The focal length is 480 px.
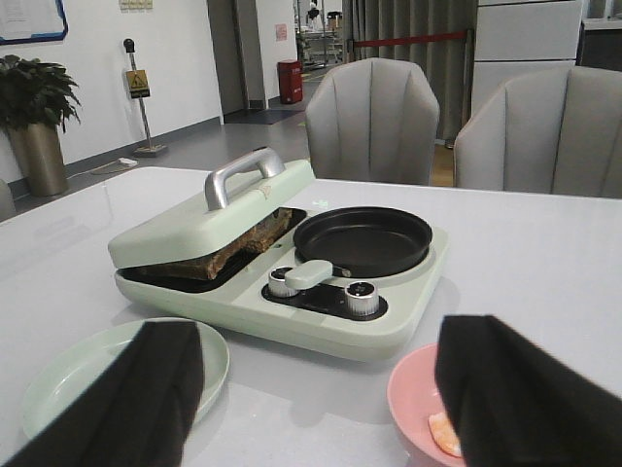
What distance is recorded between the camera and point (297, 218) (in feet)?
2.220

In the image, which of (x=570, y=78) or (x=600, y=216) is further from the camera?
(x=570, y=78)

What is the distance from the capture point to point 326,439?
1.293 ft

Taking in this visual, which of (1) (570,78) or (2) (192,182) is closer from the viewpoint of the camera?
(2) (192,182)

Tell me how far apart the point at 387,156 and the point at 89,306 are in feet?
4.621

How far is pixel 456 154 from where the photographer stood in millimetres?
1259

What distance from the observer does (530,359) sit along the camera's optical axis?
0.261ft

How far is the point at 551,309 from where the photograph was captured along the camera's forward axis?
0.536 m

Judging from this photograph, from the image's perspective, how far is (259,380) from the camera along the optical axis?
0.460 m

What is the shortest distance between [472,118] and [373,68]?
66.6 centimetres

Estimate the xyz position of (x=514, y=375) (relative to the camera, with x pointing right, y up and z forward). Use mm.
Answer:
(35, -26, 81)

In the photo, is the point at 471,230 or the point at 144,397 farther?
the point at 471,230

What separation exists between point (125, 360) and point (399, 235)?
538 millimetres

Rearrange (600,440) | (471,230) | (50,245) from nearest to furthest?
1. (600,440)
2. (471,230)
3. (50,245)

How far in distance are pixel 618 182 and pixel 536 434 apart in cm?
128.1

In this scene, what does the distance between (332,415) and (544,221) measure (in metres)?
0.511

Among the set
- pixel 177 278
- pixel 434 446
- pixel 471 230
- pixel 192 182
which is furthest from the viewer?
pixel 192 182

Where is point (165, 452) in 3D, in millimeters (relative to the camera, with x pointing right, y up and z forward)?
(-24, -39, 81)

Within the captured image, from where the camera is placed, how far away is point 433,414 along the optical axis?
38.0cm

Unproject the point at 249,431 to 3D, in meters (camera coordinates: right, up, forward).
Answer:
(-0.050, -0.176, 0.406)

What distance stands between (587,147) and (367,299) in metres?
1.016

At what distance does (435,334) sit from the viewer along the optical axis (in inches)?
19.99

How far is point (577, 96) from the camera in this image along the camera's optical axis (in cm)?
120.9
